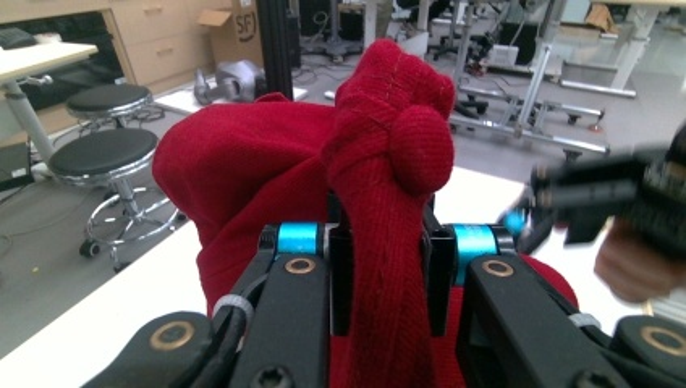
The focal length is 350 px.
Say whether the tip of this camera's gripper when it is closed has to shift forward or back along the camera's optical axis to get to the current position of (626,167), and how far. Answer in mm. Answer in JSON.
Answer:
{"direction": "forward", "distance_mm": 80}

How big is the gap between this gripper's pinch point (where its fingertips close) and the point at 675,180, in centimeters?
16.8

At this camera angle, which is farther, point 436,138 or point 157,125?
point 157,125

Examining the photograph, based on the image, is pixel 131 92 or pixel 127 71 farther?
pixel 127 71

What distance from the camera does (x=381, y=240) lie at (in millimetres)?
75

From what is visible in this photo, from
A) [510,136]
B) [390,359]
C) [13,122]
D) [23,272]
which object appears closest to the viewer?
[390,359]

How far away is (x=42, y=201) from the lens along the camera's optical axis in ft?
5.276

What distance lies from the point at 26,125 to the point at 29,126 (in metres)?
0.012

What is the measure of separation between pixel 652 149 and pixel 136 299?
494 millimetres

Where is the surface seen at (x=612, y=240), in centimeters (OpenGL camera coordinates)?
(16.5, -2.8, -21.3)

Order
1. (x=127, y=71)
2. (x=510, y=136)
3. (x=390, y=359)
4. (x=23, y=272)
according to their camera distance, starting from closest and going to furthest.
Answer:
(x=390, y=359)
(x=23, y=272)
(x=510, y=136)
(x=127, y=71)

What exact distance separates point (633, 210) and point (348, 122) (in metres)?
0.192

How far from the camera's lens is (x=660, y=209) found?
0.180 m

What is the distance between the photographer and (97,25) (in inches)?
87.06

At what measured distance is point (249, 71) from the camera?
2.313m

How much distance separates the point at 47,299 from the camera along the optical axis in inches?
46.45

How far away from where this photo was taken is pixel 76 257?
1.330m

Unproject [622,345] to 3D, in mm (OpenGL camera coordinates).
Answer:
(42, -23, -53)

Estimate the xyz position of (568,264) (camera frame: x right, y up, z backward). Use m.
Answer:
(0.291, -0.091, -0.450)

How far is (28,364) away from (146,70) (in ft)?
8.808

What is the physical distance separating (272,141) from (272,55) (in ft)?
4.373

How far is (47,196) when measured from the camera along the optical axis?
1638 millimetres

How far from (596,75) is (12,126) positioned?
406.2 centimetres

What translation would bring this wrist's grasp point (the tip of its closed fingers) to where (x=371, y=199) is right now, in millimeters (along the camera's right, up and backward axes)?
(-3, 6, 37)

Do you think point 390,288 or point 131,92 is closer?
point 390,288

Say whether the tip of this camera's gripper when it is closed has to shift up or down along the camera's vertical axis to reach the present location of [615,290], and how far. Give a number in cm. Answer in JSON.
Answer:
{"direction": "down", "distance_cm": 5.5}

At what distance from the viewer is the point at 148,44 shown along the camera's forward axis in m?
2.500
